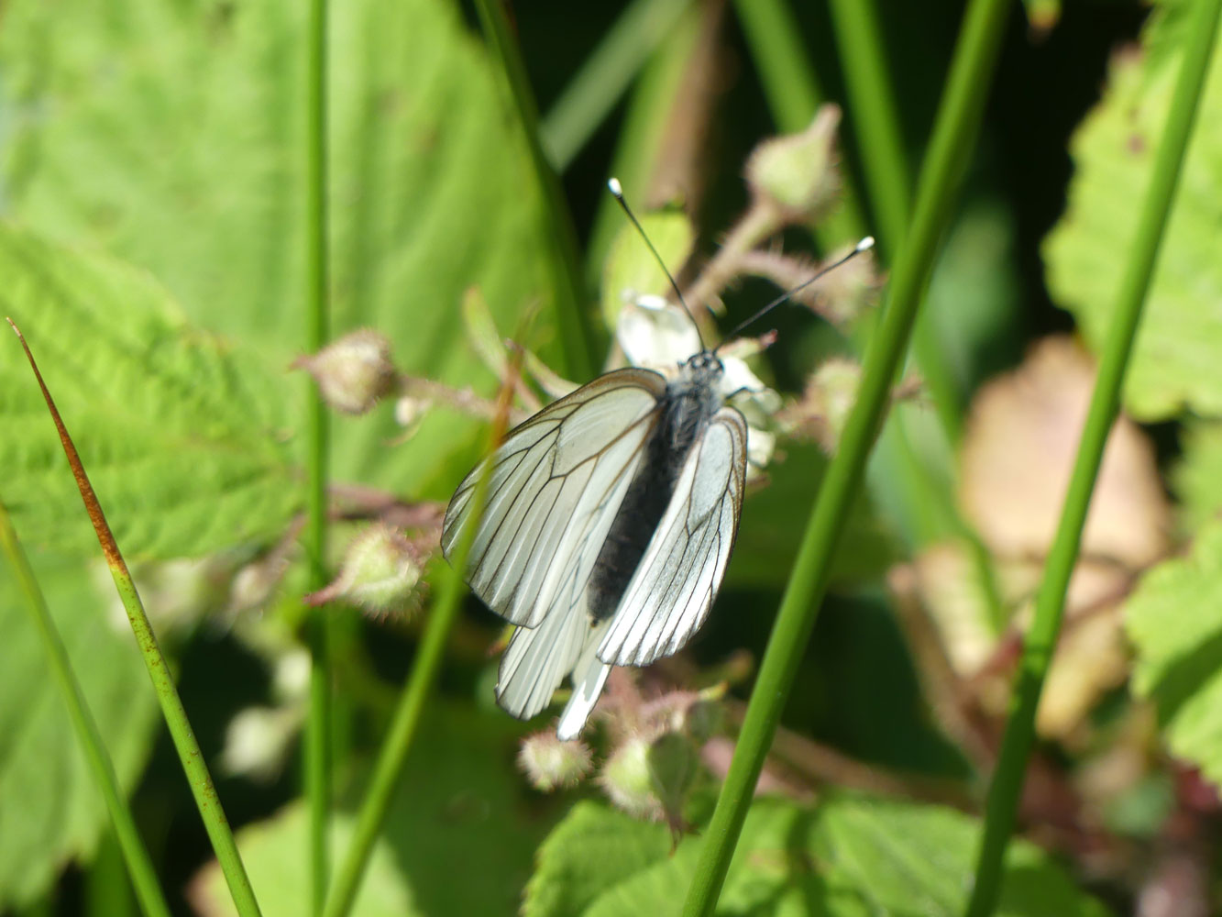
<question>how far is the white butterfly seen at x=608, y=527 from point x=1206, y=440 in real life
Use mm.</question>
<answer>100</answer>
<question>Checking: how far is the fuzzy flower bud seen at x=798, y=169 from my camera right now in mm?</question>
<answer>153</answer>
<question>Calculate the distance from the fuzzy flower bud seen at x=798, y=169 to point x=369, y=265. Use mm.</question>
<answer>62</answer>
